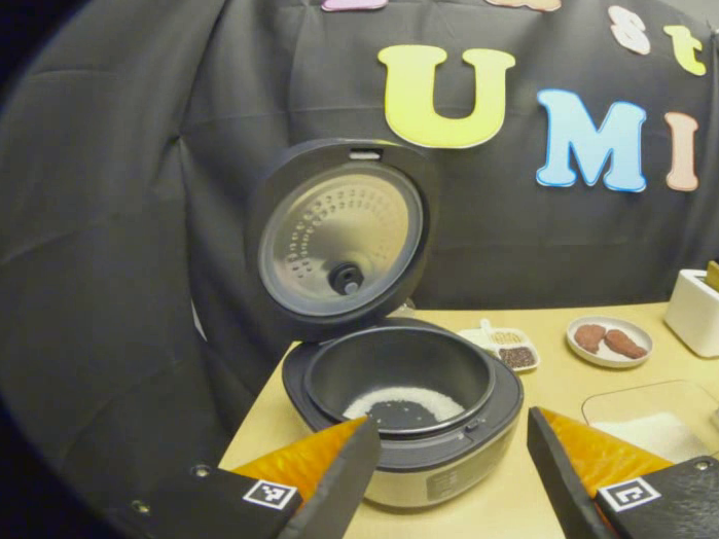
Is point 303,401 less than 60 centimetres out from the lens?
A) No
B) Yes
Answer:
B) Yes
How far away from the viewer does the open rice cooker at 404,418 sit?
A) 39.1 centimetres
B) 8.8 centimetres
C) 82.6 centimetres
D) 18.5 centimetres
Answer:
A) 39.1 centimetres
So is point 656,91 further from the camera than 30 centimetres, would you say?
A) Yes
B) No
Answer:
A) Yes
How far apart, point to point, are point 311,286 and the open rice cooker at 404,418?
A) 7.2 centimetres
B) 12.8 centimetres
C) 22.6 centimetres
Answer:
C) 22.6 centimetres
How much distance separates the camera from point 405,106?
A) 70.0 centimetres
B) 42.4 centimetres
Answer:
A) 70.0 centimetres
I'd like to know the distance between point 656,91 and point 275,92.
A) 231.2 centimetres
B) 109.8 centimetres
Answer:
B) 109.8 centimetres
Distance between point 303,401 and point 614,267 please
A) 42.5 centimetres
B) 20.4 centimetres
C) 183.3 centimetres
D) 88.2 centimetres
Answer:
D) 88.2 centimetres
